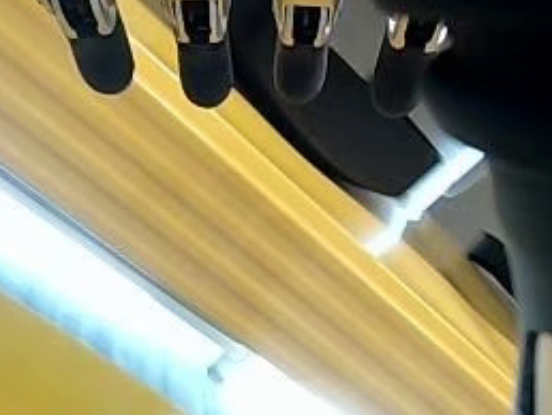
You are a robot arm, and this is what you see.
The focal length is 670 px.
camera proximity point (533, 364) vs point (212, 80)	point (533, 364)
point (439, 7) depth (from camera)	0.06m
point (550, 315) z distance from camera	0.07m
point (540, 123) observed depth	0.06m
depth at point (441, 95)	0.07m
